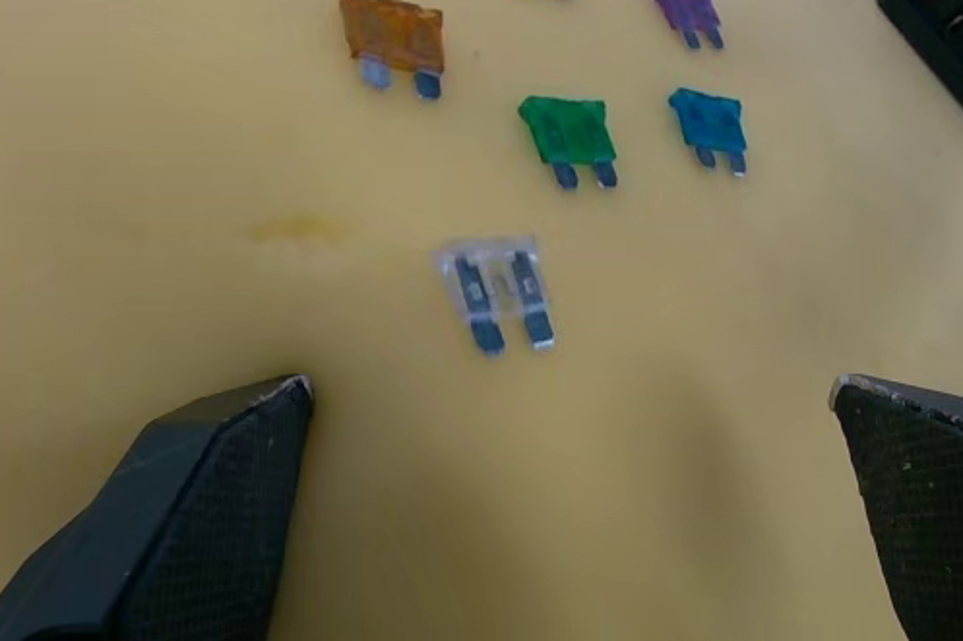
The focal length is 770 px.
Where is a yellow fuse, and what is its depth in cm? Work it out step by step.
Pixel: (392, 33)
Edge pixels: (346, 34), (443, 54)
Apparent size = √((443 - 346)² + (54 - 34)²) = 99 px
Real size ≈ 1.8 cm
Depth = focal length · real size / apparent size = 770 · 1.8 / 99 = 14.0 cm
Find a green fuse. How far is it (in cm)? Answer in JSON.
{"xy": [568, 128], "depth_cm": 14.6}
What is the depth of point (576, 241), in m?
0.135
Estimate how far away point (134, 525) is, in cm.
6.2
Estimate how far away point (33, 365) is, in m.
0.085
